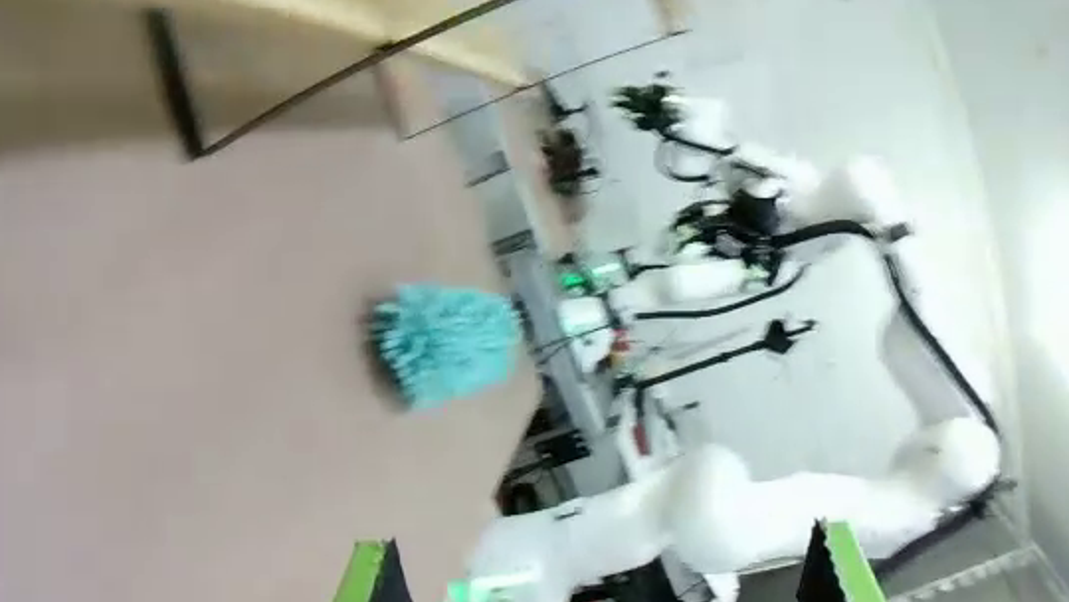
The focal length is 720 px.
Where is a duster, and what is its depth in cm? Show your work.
Pixel: (444, 343)
Edge pixels: (427, 283), (461, 397)
Span in pixels = √((461 − 427)² + (397 − 283)²) = 119 px
Actual span ≈ 11.7 cm
Depth = focal length × actual span / span in pixels = 720 × 11.7 / 119 = 70.8 cm
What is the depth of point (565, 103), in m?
3.229
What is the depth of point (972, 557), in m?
3.749
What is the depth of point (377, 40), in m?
0.370
